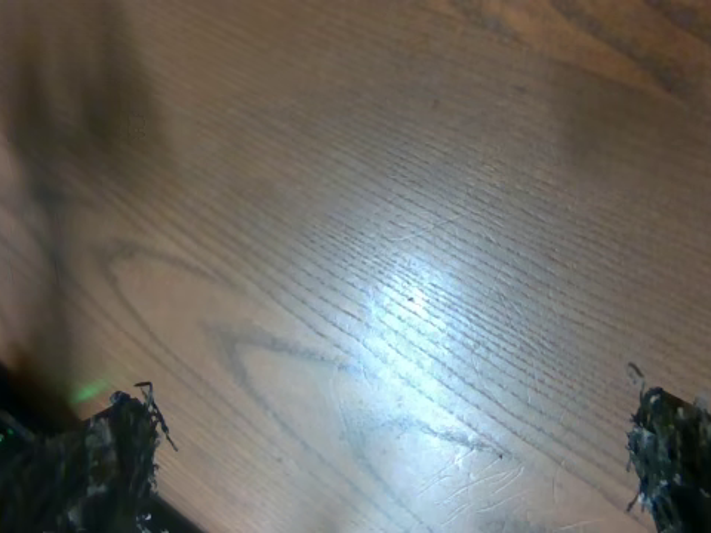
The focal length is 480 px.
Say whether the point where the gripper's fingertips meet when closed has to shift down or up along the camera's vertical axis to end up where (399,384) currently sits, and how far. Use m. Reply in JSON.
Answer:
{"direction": "down", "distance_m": 0.030}

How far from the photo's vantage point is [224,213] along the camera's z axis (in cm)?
28.7

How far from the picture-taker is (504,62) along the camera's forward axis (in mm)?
202

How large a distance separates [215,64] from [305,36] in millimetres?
58

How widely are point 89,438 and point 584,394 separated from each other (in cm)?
20.9

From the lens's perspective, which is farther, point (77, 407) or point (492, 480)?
point (77, 407)

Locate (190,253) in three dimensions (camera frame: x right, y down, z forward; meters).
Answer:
(-0.102, -0.008, 0.305)

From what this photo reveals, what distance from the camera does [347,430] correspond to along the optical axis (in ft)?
0.938

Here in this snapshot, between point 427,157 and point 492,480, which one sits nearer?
point 427,157

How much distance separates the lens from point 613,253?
7.90 inches

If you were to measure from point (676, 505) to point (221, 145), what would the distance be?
0.260m

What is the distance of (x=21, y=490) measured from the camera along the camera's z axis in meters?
0.066

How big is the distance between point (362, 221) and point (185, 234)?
0.398ft

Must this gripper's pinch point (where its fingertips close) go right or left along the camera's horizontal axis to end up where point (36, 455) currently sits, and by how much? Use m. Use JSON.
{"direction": "left", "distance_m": 0.051}

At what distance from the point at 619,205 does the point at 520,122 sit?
55mm

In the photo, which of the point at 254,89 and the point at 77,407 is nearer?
the point at 254,89

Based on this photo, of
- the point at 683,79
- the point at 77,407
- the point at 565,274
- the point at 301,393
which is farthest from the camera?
the point at 77,407

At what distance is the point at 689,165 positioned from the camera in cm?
18.1

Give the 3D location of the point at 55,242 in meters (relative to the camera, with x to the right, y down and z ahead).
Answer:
(-0.218, -0.018, 0.360)

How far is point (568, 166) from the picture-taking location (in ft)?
0.659

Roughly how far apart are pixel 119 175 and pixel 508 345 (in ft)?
0.856

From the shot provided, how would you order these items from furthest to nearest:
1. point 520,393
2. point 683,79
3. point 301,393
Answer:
point 301,393
point 520,393
point 683,79

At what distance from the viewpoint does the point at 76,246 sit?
0.352 m

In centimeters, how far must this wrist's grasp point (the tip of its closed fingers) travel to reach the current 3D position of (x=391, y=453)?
19.6

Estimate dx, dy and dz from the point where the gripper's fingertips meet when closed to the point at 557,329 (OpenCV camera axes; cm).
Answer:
(8.9, -0.5, 12.4)

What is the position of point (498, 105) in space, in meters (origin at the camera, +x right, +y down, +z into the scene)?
(0.063, -0.071, 0.207)

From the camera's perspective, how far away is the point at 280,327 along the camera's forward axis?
289 millimetres
